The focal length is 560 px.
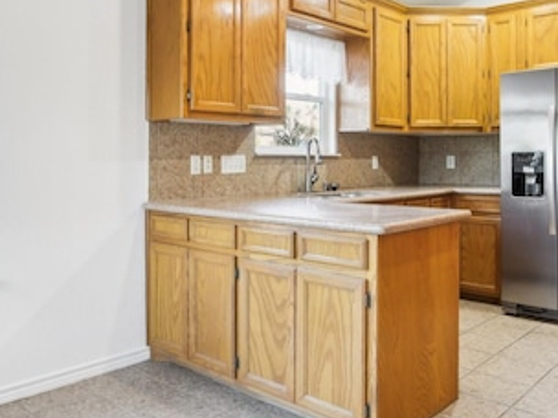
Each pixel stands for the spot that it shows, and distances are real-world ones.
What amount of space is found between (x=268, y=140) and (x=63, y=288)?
1.72 metres

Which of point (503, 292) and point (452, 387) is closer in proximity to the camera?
point (452, 387)

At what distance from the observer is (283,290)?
8.06 ft

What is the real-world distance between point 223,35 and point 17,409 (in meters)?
2.13

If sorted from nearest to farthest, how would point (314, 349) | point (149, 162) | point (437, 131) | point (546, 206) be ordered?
1. point (314, 349)
2. point (149, 162)
3. point (546, 206)
4. point (437, 131)

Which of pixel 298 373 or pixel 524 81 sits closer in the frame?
pixel 298 373

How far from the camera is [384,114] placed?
4.34m

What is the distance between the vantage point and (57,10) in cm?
272

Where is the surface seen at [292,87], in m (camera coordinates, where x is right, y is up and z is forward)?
(0.10, 0.92, 4.13)

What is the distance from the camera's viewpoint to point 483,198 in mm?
4409

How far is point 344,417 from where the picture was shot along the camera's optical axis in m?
2.26

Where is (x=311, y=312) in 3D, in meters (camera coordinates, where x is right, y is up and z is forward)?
(0.13, -0.42, 2.36)

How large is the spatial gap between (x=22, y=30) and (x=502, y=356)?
122 inches

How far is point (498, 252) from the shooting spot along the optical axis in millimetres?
4325

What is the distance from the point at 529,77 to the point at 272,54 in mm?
1889

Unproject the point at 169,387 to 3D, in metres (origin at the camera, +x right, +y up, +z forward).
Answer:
(-0.55, -0.89, 2.86)

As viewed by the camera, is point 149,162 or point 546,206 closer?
point 149,162

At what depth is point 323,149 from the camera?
4.36m

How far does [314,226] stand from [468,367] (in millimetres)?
1458

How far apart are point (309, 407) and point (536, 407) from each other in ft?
3.53

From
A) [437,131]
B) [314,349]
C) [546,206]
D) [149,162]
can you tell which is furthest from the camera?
[437,131]

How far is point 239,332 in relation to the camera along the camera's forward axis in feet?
8.76

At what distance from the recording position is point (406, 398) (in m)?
2.35
